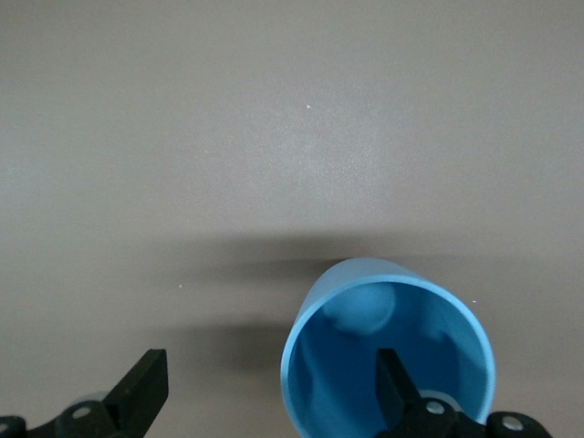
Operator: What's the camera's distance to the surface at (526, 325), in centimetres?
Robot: I'd estimate 23.1 cm.
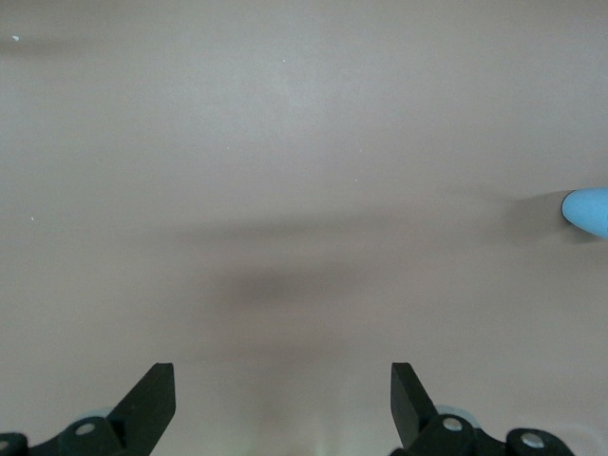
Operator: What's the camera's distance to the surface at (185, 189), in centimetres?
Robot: I'd estimate 54.3 cm.
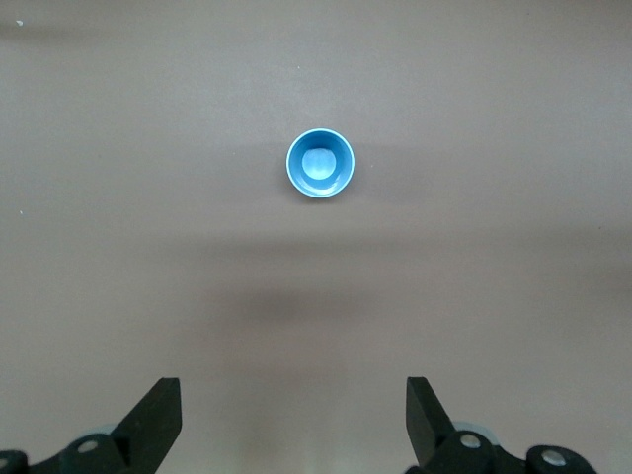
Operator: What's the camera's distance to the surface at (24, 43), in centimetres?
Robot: I'd estimate 48.6 cm.
